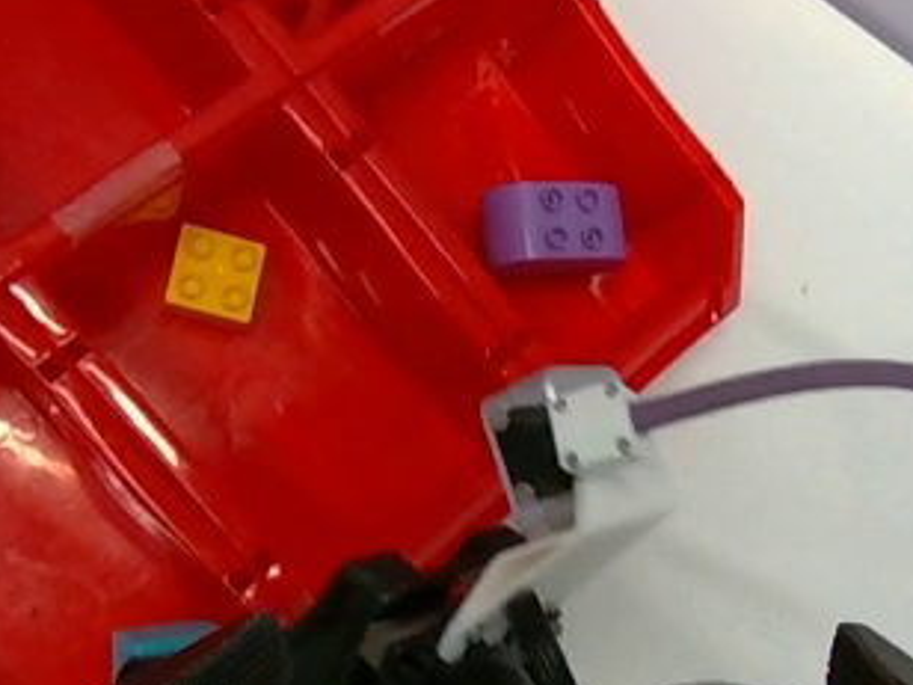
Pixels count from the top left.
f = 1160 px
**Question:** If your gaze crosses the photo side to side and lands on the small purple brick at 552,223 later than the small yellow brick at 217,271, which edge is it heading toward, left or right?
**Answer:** Right.

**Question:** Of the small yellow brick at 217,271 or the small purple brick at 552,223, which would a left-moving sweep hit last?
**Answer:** The small yellow brick.

